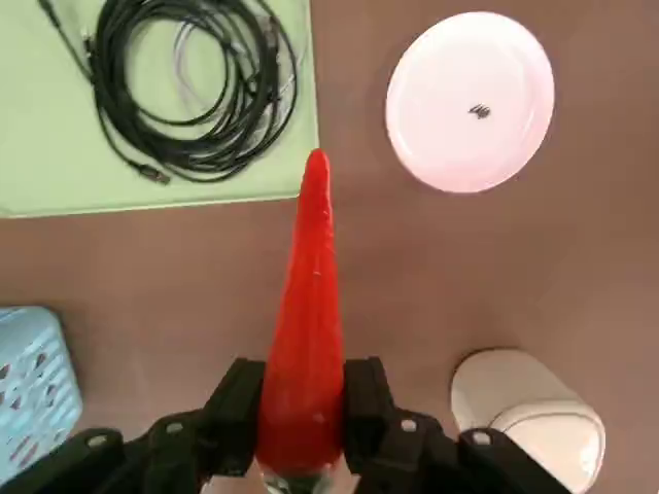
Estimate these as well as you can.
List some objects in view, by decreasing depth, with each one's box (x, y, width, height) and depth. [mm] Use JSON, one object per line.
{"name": "white plate", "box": [386, 12, 168, 180], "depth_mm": 439}
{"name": "light green tray", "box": [0, 0, 318, 217], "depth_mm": 432}
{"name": "light blue plastic basket", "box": [0, 307, 82, 178], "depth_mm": 430}
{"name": "black cable", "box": [38, 0, 260, 183], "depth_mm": 419}

